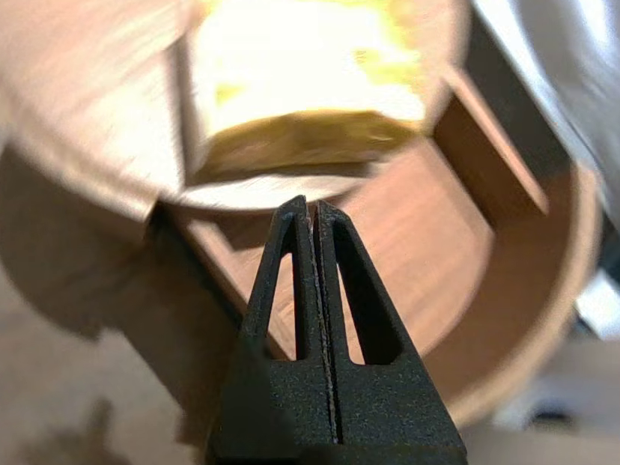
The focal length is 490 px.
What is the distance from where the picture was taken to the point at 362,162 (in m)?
0.26

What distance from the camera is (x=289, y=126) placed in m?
0.21

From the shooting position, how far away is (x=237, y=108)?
19.8cm

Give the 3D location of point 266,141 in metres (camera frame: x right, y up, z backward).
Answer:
(-0.020, 0.040, -0.214)

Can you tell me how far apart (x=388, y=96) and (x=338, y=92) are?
2.5cm

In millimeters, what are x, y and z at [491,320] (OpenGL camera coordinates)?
(156, -76, -435)

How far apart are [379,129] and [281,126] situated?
49 millimetres

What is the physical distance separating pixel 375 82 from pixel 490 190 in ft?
1.00

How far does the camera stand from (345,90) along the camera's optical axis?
0.22m

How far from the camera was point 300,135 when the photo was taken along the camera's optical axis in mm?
218

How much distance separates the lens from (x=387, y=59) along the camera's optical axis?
0.23 meters

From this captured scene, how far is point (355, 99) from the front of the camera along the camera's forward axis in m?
0.22

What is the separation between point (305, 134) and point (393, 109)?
0.04 metres

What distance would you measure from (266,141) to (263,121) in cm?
1.4

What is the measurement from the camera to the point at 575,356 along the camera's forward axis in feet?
1.34

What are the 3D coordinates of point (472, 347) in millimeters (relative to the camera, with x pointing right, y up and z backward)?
(134, -96, -420)

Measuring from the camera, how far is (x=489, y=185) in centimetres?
48.6
